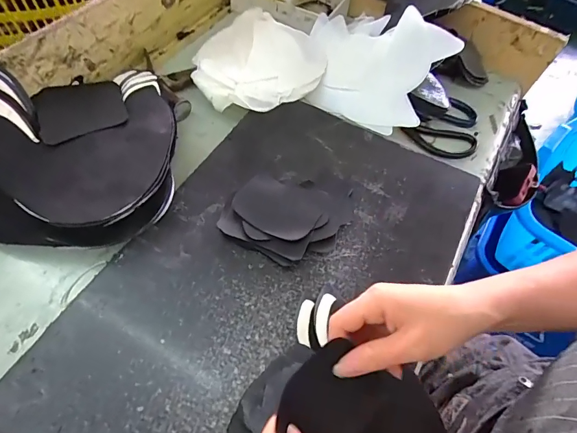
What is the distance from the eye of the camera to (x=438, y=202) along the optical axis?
44.2 cm

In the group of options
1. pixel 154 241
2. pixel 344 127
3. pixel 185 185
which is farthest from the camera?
pixel 344 127

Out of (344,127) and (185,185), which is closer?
(185,185)

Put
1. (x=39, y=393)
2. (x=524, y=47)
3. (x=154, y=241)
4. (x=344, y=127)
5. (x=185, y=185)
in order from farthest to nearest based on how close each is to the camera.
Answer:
(x=524, y=47) > (x=344, y=127) > (x=185, y=185) > (x=154, y=241) > (x=39, y=393)

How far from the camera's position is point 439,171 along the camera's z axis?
0.47 meters

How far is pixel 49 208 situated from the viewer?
353 millimetres

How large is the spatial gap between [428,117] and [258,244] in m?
0.31

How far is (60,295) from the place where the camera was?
37.8 centimetres

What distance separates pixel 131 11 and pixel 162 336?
1.423 feet

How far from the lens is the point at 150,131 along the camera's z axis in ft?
1.35

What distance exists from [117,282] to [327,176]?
0.25 meters

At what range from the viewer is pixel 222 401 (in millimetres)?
312

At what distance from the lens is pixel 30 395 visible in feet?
1.00

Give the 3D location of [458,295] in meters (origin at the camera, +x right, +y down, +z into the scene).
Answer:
(0.123, 0.058, 0.275)

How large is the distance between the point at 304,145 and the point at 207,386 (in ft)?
0.95

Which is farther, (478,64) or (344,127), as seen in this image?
(478,64)

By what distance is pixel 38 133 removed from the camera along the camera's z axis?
413mm

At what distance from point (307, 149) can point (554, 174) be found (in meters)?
0.72

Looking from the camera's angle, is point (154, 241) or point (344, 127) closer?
point (154, 241)

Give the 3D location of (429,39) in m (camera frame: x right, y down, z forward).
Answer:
(0.179, -0.224, 0.481)

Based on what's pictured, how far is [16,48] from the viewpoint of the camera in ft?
1.35

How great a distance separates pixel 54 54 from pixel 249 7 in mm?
334

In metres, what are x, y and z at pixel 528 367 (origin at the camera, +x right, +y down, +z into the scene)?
(0.262, 0.165, 0.414)
